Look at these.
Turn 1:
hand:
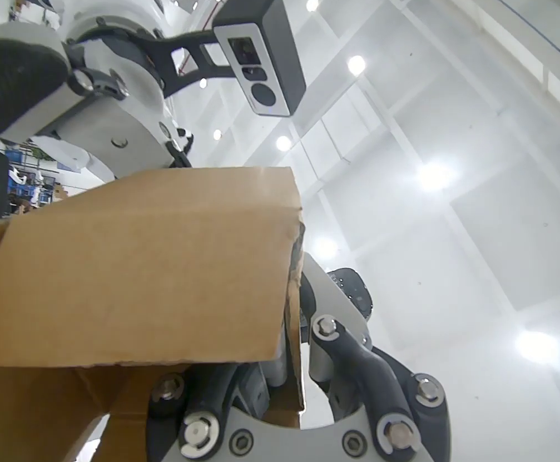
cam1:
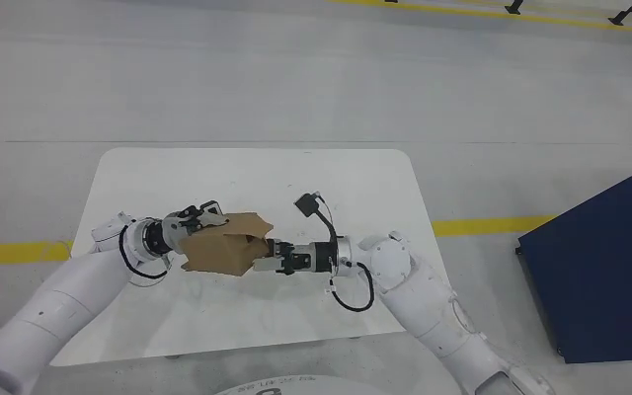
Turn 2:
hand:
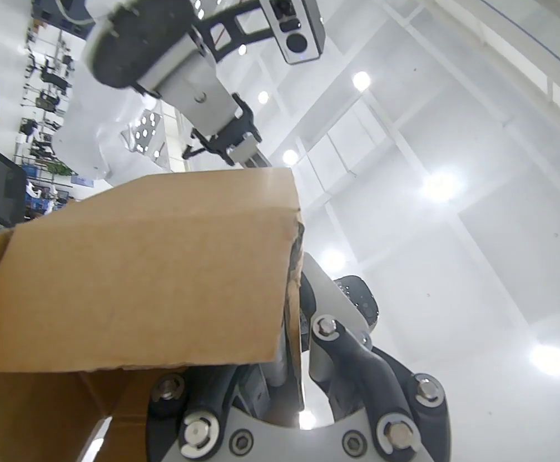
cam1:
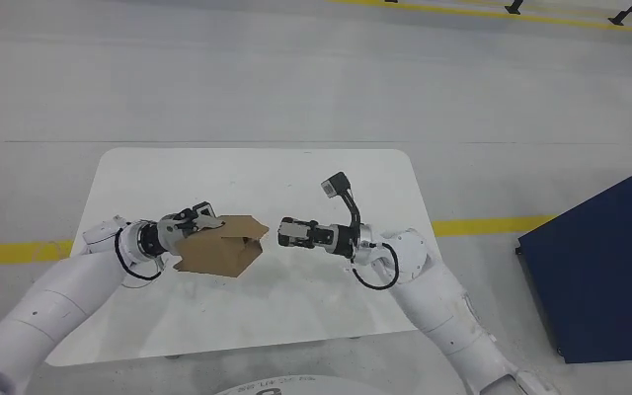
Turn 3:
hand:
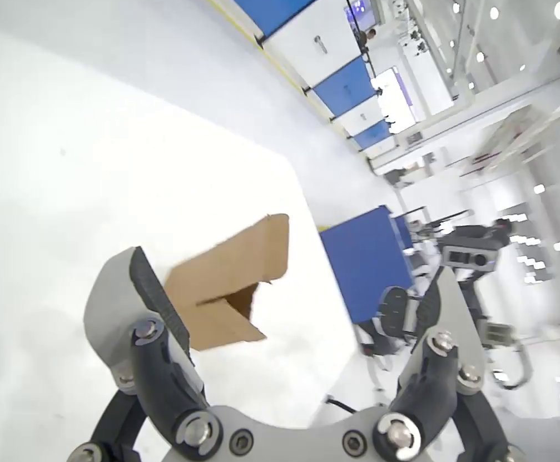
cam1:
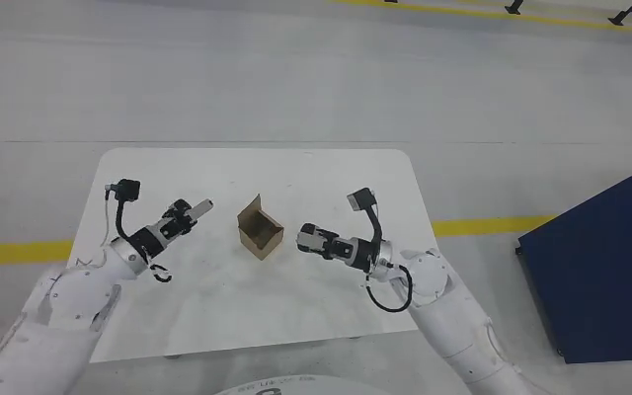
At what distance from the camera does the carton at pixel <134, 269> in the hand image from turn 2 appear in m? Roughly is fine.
0.07 metres.
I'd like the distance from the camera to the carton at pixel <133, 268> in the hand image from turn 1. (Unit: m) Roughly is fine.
0.07 metres.
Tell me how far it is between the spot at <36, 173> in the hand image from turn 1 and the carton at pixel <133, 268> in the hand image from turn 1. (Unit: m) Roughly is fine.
9.43 metres.
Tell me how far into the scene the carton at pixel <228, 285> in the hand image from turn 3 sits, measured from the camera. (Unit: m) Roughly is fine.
0.24 metres.
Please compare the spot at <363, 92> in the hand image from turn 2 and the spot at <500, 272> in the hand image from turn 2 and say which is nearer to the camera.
The spot at <500, 272> in the hand image from turn 2.
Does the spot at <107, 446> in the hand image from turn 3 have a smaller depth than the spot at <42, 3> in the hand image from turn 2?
Yes.
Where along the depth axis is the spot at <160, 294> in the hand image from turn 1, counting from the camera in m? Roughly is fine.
0.07 metres.
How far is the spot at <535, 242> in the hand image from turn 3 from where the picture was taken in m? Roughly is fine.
5.79 metres.
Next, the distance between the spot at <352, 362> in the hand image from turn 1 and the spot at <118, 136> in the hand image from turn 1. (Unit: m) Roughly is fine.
0.17 metres.
